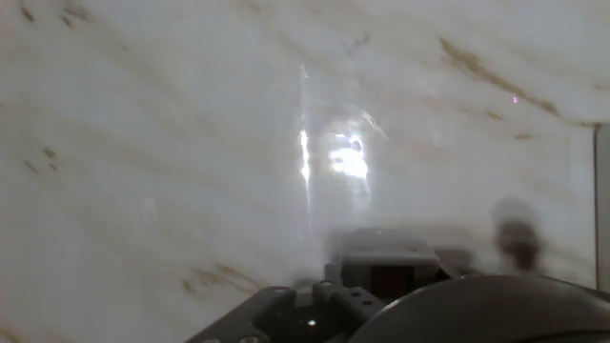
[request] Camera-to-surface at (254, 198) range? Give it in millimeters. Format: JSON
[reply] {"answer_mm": 308}
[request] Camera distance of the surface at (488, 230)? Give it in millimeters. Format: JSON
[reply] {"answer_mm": 296}
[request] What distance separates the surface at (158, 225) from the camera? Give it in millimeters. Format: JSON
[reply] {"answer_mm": 311}
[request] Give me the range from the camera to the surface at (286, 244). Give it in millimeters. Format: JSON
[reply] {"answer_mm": 305}
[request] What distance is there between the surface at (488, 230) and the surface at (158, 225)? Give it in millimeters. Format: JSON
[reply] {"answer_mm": 232}
